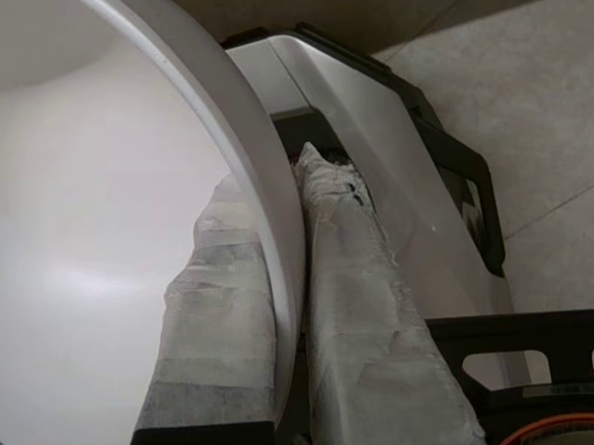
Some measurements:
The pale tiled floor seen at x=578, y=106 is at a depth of 36 in.
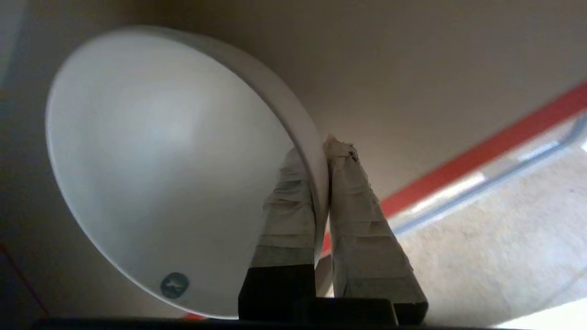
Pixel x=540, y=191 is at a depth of 20 in.
